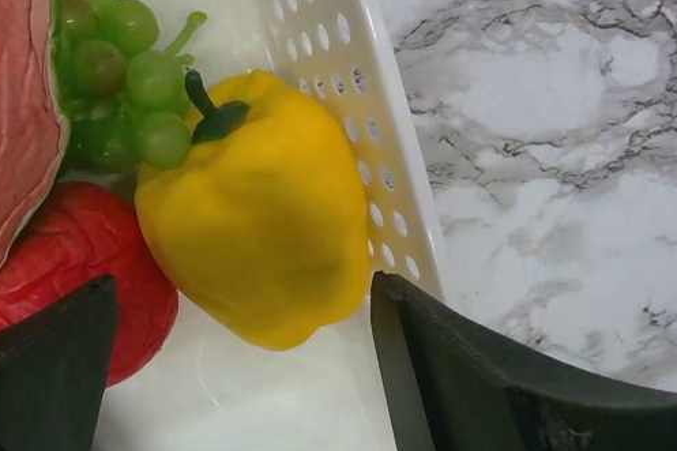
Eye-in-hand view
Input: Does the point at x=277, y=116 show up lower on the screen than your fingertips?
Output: no
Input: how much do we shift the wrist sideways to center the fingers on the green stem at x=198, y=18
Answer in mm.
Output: left: 19
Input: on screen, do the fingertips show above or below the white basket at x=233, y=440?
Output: above
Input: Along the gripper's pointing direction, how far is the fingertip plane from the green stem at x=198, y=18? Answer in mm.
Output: 103
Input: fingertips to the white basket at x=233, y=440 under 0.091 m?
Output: no
